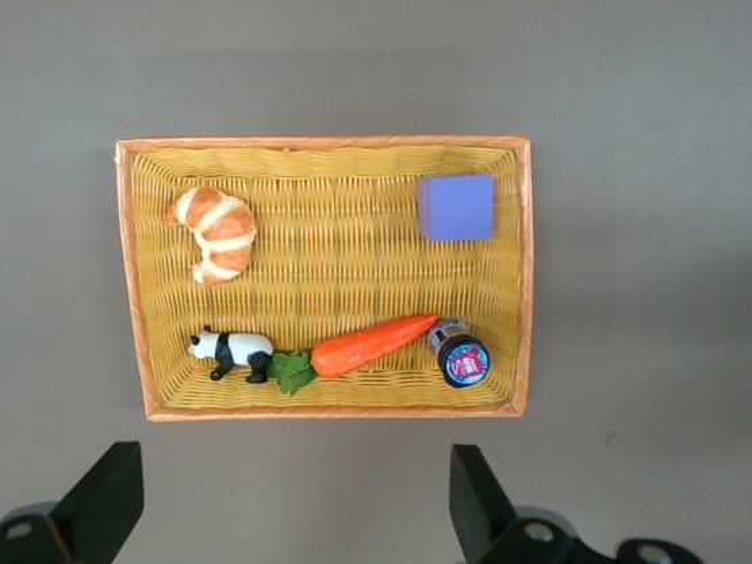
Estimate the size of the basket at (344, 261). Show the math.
Actual size: about 39.8 cm
Edges: (127, 279), (532, 275)
Size in pixels = sqrt((532 - 127)^2 + (279 - 275)^2) = 405 px
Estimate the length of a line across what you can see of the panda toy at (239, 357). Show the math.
Actual size: about 8.8 cm
Edges: (188, 349), (268, 362)
Size in pixels = sqrt((268 - 188)^2 + (362 - 349)^2) = 81 px
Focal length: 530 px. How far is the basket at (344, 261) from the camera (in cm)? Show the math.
Distance = focal length * actual size / size in pixels = 530 * 39.8 / 405 = 52.1 cm
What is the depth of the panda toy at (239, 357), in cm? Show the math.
Distance = focal length * actual size / size in pixels = 530 * 8.8 / 81 = 57.6 cm
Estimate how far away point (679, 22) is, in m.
0.540
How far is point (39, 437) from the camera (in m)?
0.613
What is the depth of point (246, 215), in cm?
52.8
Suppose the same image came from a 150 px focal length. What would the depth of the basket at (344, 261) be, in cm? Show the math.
Distance = focal length * actual size / size in pixels = 150 * 39.8 / 405 = 14.7 cm
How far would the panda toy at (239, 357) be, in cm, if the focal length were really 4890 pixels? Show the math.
Distance = focal length * actual size / size in pixels = 4890 * 8.8 / 81 = 531.3 cm
